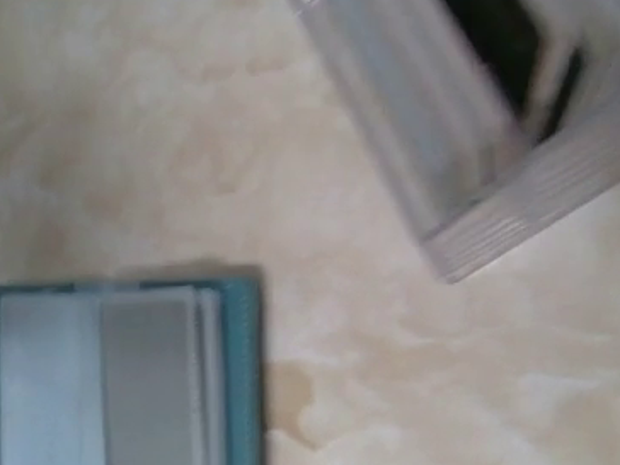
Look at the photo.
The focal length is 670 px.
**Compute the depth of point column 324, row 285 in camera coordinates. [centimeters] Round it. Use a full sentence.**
The distance from the camera to point column 324, row 285 is 22 centimeters.

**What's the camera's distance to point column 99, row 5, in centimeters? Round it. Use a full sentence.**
Point column 99, row 5 has a depth from the camera of 30 centimeters.

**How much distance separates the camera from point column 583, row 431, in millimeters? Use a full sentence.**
The camera sees point column 583, row 431 at a depth of 171 millimeters.

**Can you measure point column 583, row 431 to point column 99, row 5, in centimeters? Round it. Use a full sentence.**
The distance of point column 583, row 431 from point column 99, row 5 is about 25 centimeters.

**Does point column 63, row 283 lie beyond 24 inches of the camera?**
no

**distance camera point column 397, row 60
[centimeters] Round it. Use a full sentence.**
The z-distance from the camera to point column 397, row 60 is 14 centimeters.

